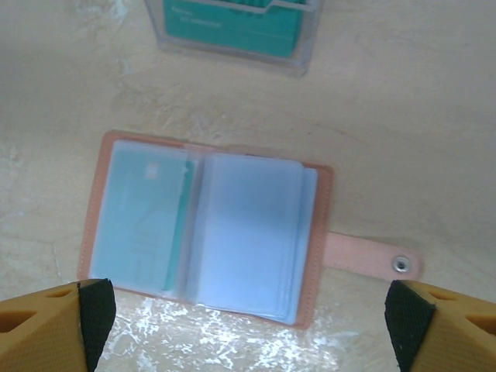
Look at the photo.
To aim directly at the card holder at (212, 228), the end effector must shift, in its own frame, down.
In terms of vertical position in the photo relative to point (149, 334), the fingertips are further up.
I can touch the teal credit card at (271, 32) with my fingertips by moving 0.013 meters right, 0.071 meters up and 0.145 meters forward.
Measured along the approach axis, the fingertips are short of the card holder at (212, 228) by 0.090 meters.
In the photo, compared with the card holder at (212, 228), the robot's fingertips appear lower.
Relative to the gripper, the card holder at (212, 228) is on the left.
